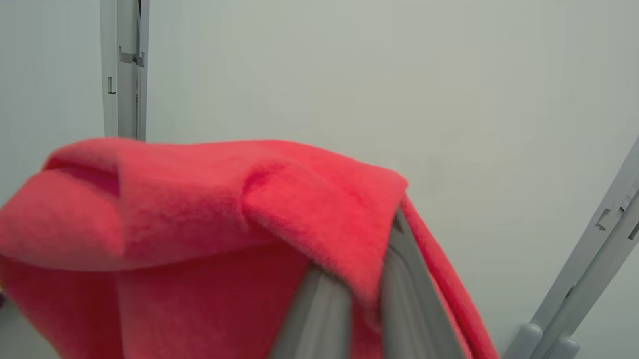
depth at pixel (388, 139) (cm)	57
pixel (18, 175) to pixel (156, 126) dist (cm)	27
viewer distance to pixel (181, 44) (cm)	68
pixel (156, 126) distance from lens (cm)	78
